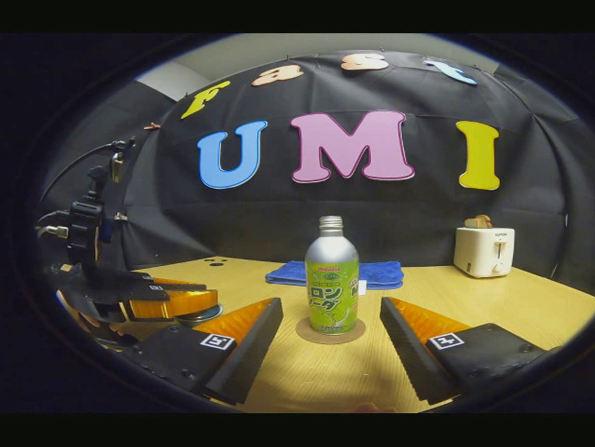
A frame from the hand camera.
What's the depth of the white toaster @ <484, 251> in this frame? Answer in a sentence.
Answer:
The white toaster @ <484, 251> sits about 30.0 centimetres away.
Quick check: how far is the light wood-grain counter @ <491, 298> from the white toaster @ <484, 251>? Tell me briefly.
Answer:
Roughly 14.5 centimetres in a straight line.
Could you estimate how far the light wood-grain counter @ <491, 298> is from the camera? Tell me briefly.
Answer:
Approximately 21.1 centimetres.
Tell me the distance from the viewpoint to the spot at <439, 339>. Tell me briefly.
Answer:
Estimated at 6.2 centimetres.
